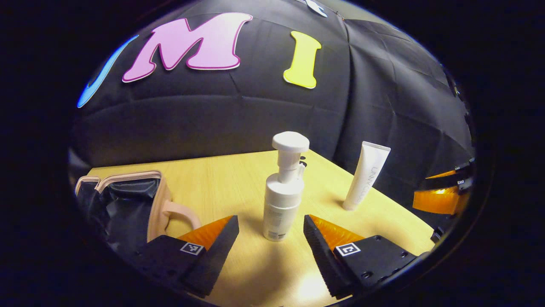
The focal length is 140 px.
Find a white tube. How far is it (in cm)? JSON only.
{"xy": [366, 175], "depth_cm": 20.4}
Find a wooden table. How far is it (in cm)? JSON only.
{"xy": [221, 178], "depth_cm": 34.0}
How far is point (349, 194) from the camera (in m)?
0.241
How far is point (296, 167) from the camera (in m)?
0.122
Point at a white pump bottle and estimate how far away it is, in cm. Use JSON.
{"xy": [284, 189], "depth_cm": 12.6}
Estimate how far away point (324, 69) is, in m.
0.421
